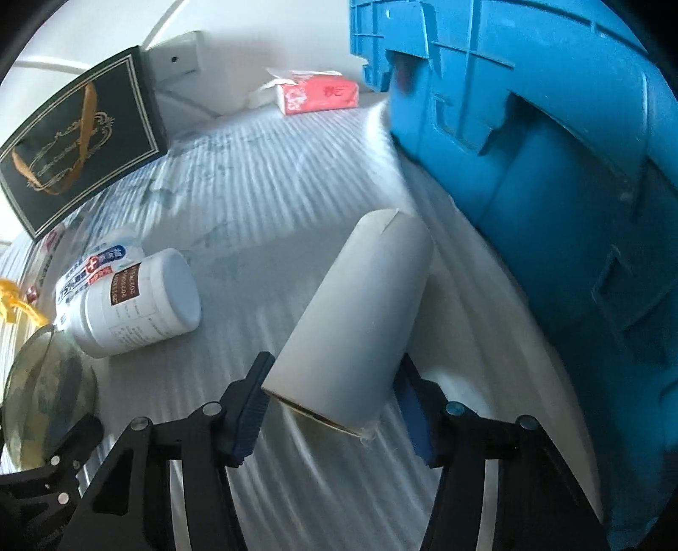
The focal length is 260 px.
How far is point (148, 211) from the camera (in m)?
0.186
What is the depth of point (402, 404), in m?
0.090
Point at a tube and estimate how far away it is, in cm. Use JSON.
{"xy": [356, 322], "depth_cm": 9.0}
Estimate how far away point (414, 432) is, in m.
0.075
